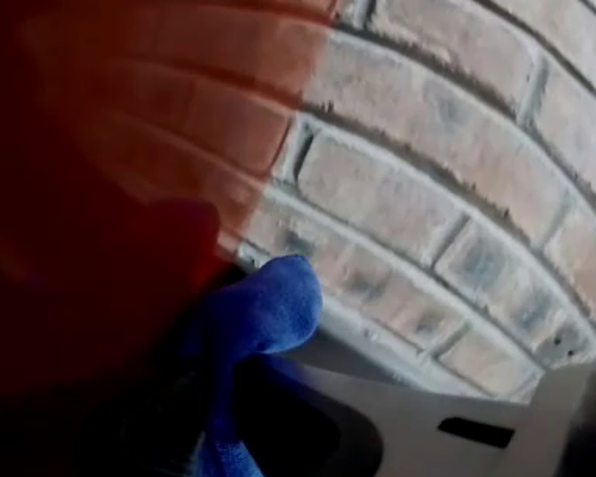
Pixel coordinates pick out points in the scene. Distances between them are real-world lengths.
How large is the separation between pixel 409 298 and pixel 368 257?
48 mm

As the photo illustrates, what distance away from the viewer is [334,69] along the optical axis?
0.139m

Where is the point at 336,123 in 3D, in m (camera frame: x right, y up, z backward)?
(0.028, 0.075, -0.153)

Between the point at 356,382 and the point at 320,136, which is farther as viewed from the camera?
the point at 320,136

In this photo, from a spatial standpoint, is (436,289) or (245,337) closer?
(245,337)

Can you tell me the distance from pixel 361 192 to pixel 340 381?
12.4 centimetres

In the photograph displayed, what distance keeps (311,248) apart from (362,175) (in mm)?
67

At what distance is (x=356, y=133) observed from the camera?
0.501ft

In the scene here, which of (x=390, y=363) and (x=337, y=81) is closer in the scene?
(x=337, y=81)

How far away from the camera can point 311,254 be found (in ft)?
0.636

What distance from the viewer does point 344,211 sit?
175 mm

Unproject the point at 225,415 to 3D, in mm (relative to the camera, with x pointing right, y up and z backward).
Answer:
(-27, -78, -85)

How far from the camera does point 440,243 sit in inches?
6.56

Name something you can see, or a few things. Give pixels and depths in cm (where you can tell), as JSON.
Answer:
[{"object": "blue cloth", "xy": [255, 329], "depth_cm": 9.7}, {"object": "brick wall", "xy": [473, 80]}]

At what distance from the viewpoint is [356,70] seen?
137mm

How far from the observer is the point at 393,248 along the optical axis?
0.579ft

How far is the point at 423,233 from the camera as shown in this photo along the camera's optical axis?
16.7 centimetres

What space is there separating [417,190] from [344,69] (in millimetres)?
90
